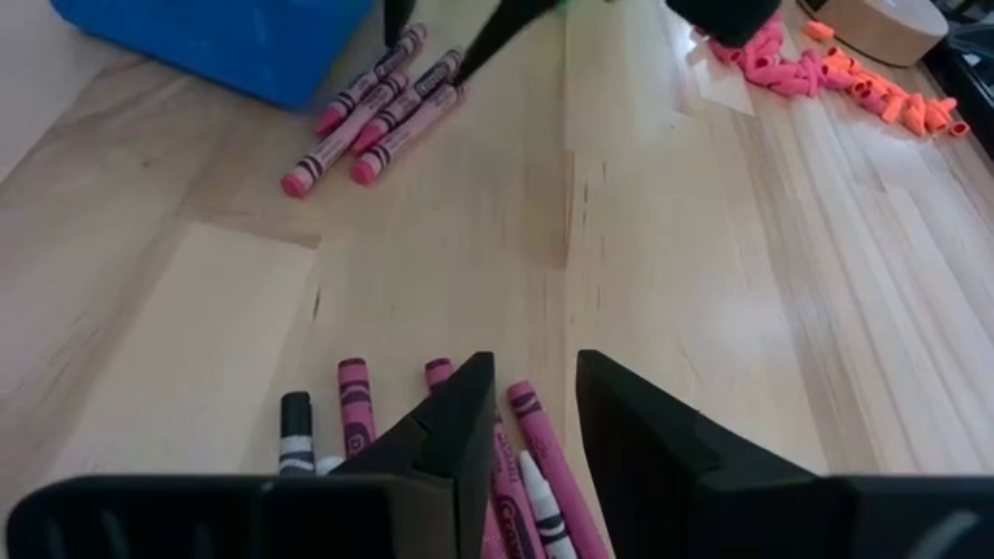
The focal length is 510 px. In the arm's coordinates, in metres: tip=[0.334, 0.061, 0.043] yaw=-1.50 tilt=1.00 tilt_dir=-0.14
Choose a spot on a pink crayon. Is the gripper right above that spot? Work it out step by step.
Pink crayon: pixel (395, 61)
Going straight down, the gripper lands at: (471, 444)
Gap right in the picture ≈ -0.044 m
Gap up in the picture ≈ 0.166 m
Picture right, in the arm's axes = (cos(yaw), sin(yaw)) = (cos(-1.50), sin(-1.50)) = (0.071, -0.997)
Picture up, in the arm's axes = (-sin(yaw), cos(yaw)) = (0.997, 0.071)
Move = gap right × picture right + gap up × picture up = -0.044 × (0.071, -0.997) + 0.166 × (0.997, 0.071) = (0.162, 0.056) m
Goal = tip + move = (0.334, 0.061) + (0.162, 0.056) = (0.496, 0.117) m
Length of the move = √(0.162² + 0.056²) = 0.171 m
Lined up (within 0.02 m)? 0.171 ≥ 0.02, so no
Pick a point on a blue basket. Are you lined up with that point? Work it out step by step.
Blue basket: pixel (264, 45)
Going straight down, the gripper lands at: (471, 444)
Gap right in the picture ≈ -0.088 m
Gap up in the picture ≈ 0.119 m
Picture right, in the arm's axes = (cos(yaw), sin(yaw)) = (cos(-1.50), sin(-1.50)) = (0.071, -0.997)
Picture up, in the arm's axes = (-sin(yaw), cos(yaw)) = (0.997, 0.071)
Move = gap right × picture right + gap up × picture up = -0.088 × (0.071, -0.997) + 0.119 × (0.997, 0.071) = (0.112, 0.096) m
Goal = tip + move = (0.334, 0.061) + (0.112, 0.096) = (0.446, 0.157) m
Length of the move = √(0.112² + 0.096²) = 0.148 m
Lined up (within 0.02 m)? 0.148 ≥ 0.02, so no
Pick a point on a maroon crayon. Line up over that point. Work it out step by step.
Maroon crayon: pixel (353, 374)
Going straight down, the gripper lands at: (471, 444)
Gap right in the picture ≈ -0.038 m
Gap up in the picture ≈ 0.015 m
Picture right, in the arm's axes = (cos(yaw), sin(yaw)) = (cos(-1.50), sin(-1.50)) = (0.071, -0.997)
Picture up, in the arm's axes = (-sin(yaw), cos(yaw)) = (0.997, 0.071)
Move = gap right × picture right + gap up × picture up = -0.038 × (0.071, -0.997) + 0.015 × (0.997, 0.071) = (0.012, 0.039) m
Goal = tip + move = (0.334, 0.061) + (0.012, 0.039) = (0.346, 0.100) m
Length of the move = √(0.012² + 0.039²) = 0.041 m
Lined up to begin with (within 0.02 m)? 0.041 ≥ 0.02, so no
